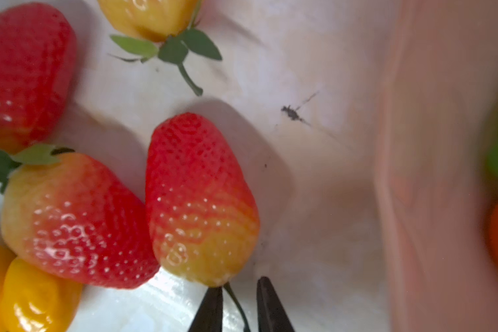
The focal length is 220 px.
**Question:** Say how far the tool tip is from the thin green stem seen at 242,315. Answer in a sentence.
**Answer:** The thin green stem seen at 242,315 lies roughly 17 millimeters from the fingertips.

